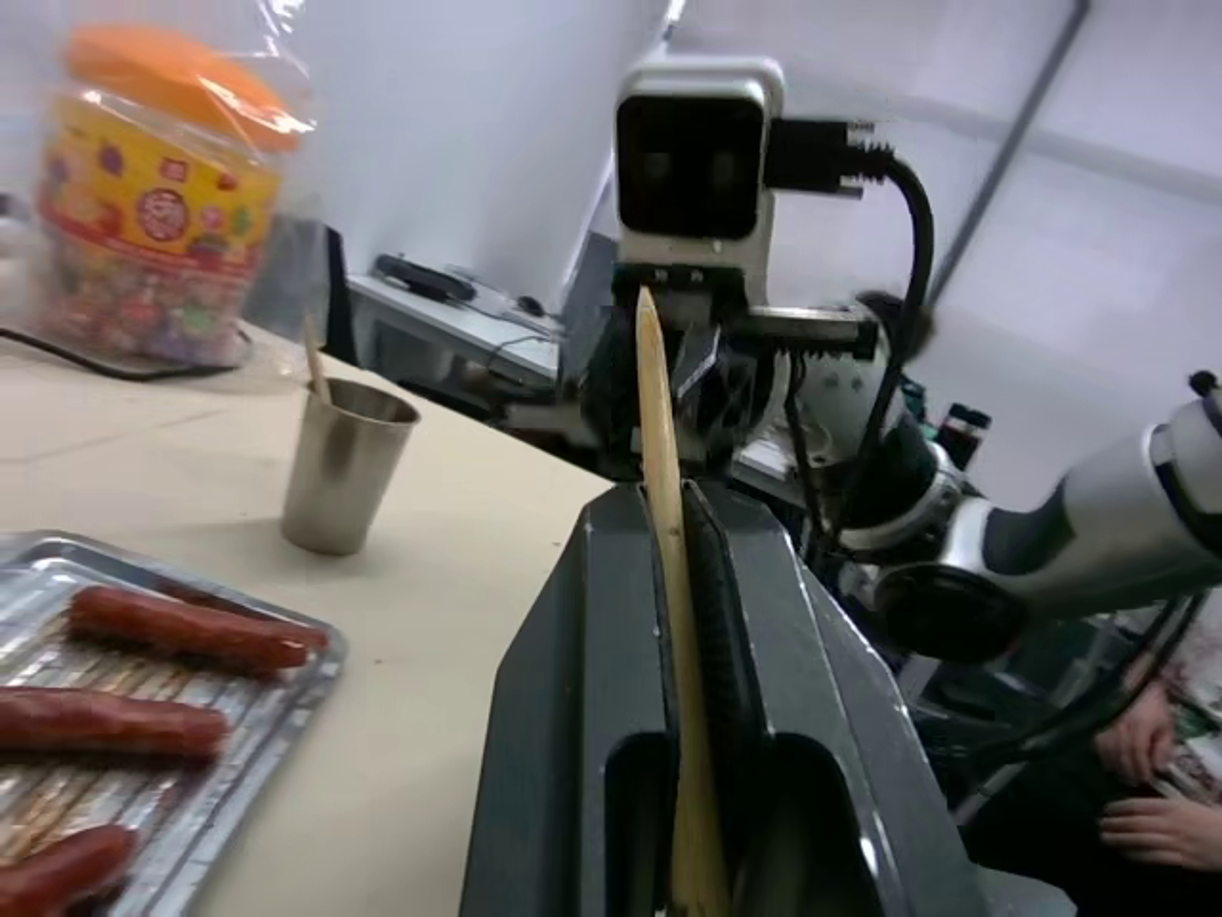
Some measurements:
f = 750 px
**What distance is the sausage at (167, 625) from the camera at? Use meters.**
0.290 m

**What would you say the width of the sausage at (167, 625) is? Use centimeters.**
1.8 cm

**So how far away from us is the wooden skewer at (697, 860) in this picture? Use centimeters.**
6.3 cm

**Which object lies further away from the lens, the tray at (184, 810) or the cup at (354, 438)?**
the cup

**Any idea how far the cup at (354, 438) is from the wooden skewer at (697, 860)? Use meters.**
0.373 m

